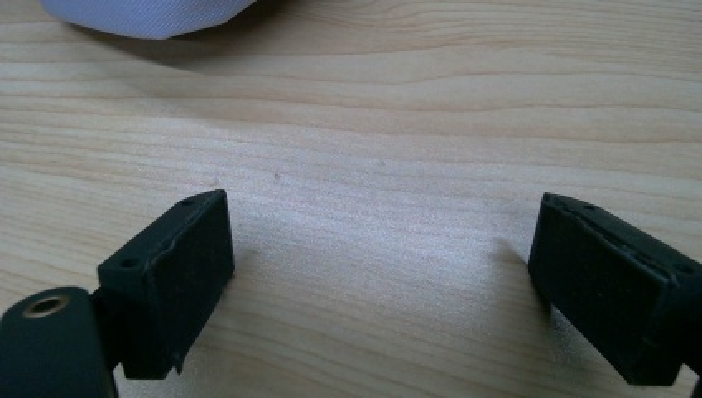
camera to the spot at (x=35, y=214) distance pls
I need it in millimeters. 108 millimeters
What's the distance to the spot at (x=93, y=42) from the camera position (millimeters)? 141 millimeters
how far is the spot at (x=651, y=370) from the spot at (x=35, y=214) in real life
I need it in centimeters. 15.6 centimeters
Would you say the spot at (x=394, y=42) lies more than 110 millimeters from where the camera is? yes
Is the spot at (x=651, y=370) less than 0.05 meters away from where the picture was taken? no
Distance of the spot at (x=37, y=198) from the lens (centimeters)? 11.1 centimeters
